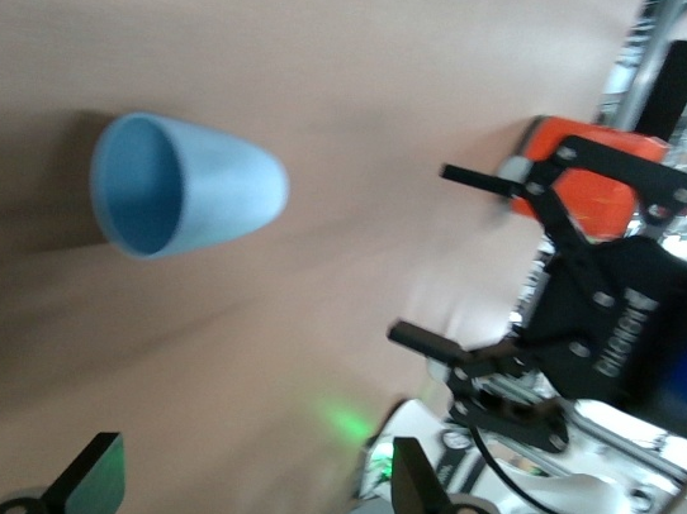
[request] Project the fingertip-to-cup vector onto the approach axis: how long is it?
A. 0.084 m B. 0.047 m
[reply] A
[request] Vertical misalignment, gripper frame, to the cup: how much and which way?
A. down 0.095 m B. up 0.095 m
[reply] B
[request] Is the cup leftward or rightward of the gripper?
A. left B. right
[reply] A
